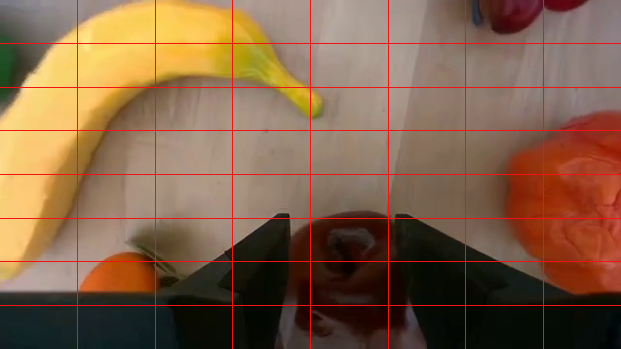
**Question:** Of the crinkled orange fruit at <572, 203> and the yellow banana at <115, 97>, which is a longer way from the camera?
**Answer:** The yellow banana

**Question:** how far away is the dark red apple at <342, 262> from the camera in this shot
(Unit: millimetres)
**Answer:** About 111 mm

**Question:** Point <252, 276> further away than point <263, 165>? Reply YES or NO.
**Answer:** NO

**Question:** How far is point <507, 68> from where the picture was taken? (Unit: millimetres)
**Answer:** About 143 mm

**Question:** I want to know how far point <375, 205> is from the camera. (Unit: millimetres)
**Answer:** About 159 mm

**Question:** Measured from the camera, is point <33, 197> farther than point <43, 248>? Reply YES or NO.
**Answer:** NO

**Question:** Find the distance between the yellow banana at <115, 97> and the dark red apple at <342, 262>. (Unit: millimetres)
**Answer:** About 114 mm

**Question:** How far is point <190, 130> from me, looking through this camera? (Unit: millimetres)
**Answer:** About 157 mm

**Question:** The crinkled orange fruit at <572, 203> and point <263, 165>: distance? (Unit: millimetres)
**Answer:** About 127 mm

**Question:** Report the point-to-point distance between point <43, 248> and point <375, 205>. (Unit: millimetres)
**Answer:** About 173 mm

